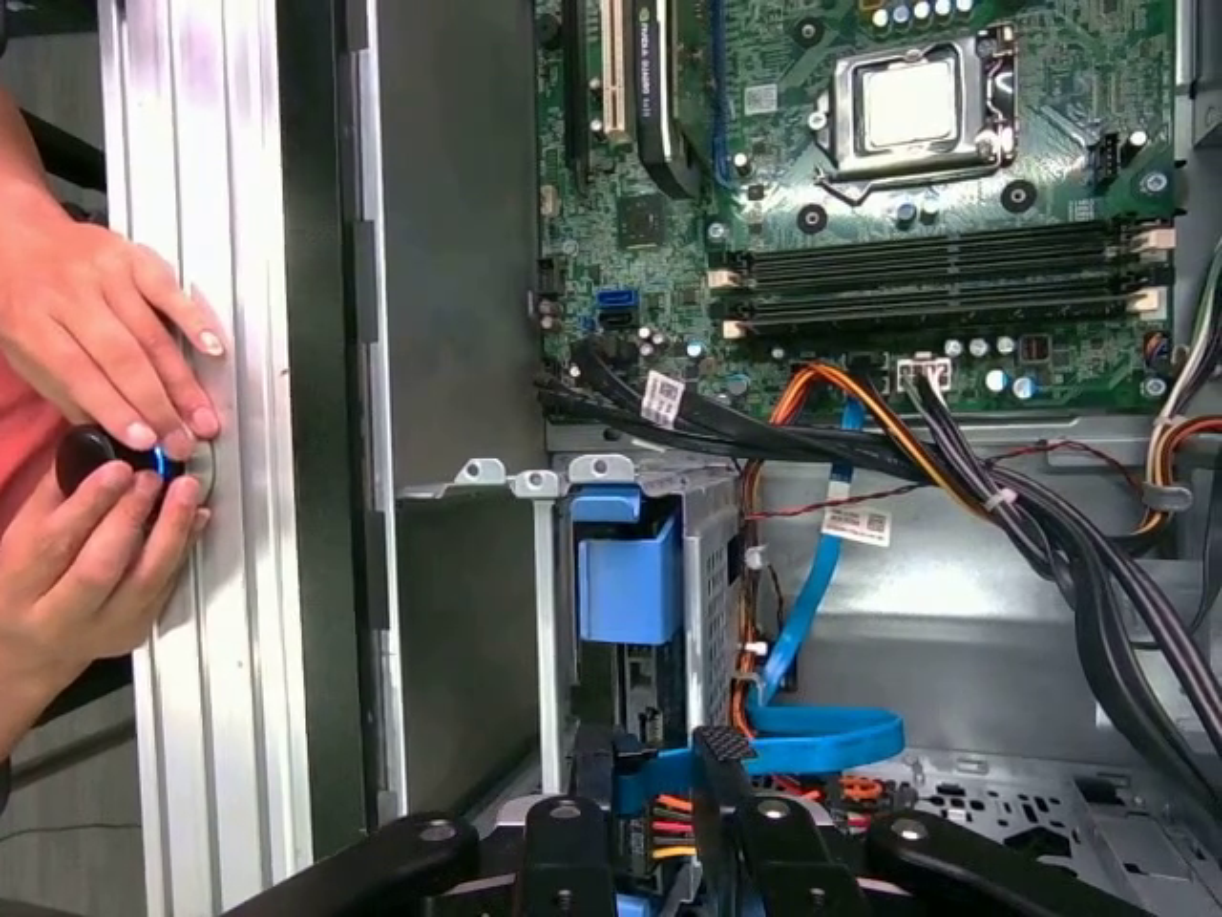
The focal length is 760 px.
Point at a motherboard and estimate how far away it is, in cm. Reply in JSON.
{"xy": [888, 190], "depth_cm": 29.8}
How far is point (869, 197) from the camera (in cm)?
30.0
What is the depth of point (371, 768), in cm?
20.3
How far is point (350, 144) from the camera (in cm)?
19.7
